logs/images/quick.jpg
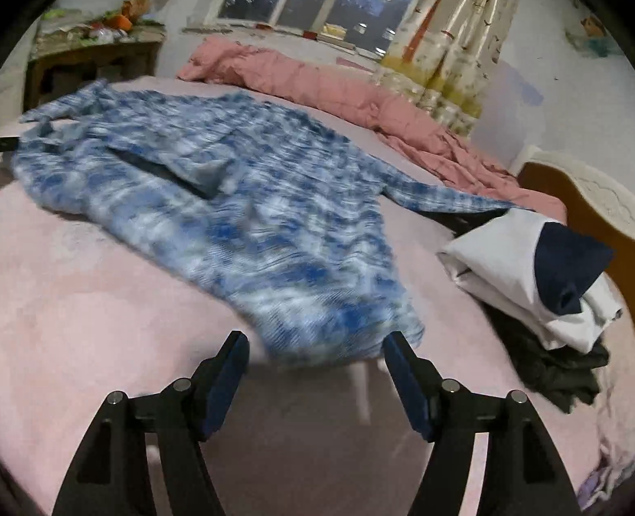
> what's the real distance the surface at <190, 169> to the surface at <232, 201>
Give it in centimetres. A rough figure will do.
6 cm.
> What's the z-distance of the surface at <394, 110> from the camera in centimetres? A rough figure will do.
85 cm.
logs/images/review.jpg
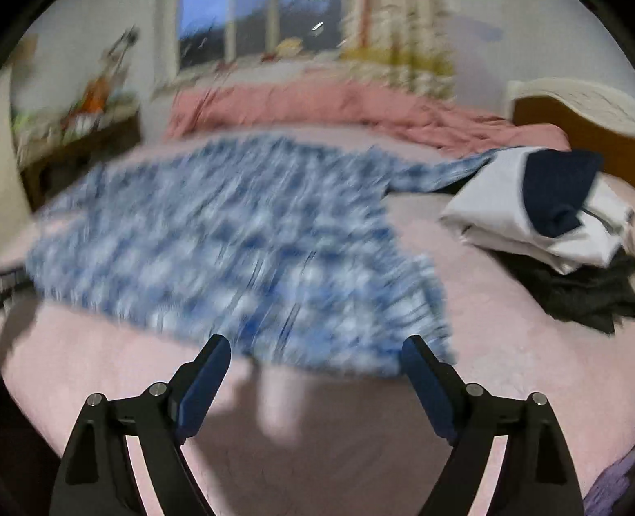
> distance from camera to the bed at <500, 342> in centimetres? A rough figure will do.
15 cm.
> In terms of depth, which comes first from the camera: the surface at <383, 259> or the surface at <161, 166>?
The surface at <383, 259>.
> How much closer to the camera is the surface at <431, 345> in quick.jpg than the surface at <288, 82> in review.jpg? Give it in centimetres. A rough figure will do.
97 cm.
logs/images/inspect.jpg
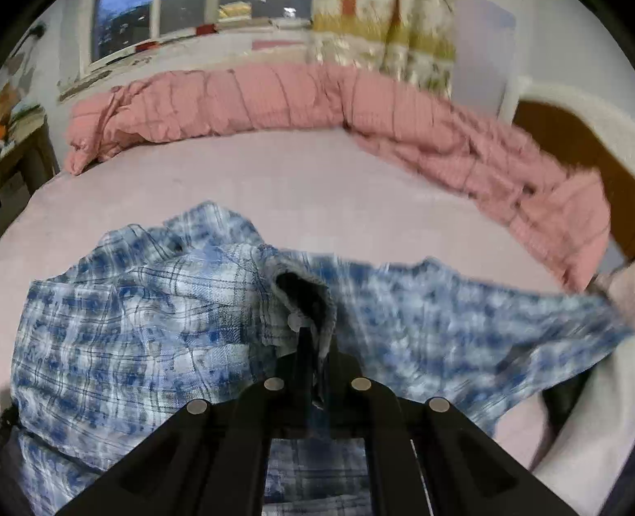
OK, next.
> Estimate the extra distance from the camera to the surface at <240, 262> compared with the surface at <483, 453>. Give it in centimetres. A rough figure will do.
23 cm.
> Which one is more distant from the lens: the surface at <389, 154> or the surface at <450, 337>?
The surface at <389, 154>.
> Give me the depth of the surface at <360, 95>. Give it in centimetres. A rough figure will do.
57 cm.
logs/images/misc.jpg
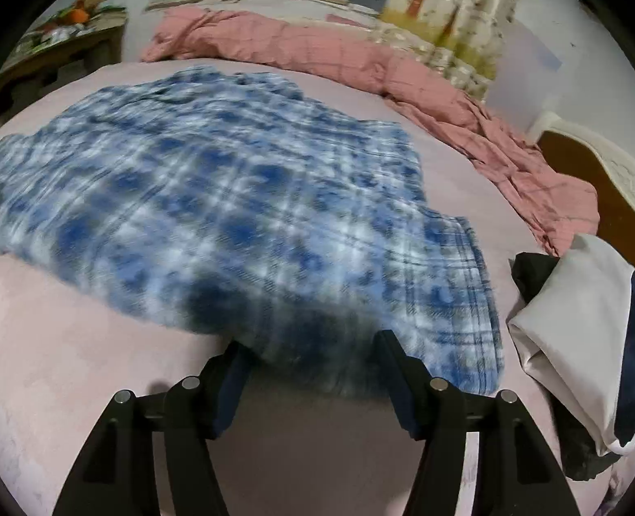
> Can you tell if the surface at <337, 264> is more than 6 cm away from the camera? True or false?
True.
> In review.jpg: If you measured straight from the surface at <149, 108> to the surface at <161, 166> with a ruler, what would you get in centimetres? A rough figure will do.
129 cm.
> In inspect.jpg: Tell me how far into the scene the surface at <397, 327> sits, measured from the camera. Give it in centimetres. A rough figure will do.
25 cm.
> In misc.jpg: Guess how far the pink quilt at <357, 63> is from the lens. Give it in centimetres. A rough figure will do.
66 cm.
